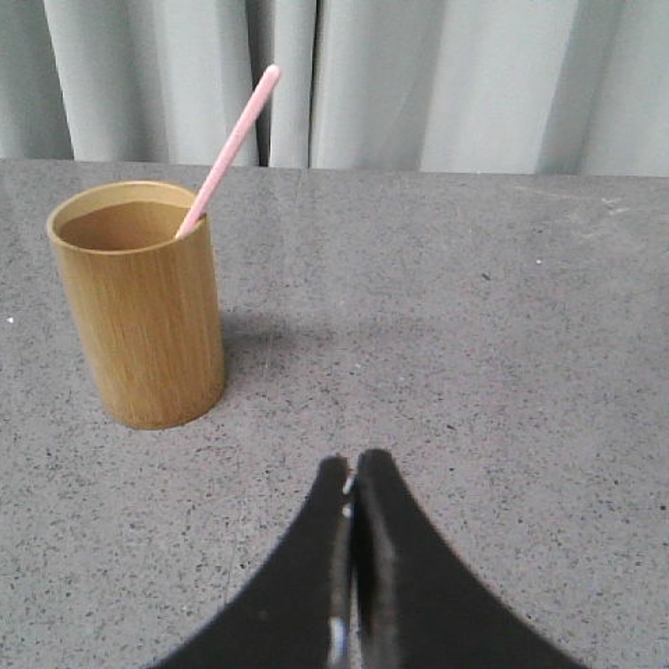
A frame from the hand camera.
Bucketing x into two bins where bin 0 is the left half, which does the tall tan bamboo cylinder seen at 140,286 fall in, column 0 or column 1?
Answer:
Column 0.
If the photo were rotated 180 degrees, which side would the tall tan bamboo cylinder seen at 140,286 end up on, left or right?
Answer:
Right.
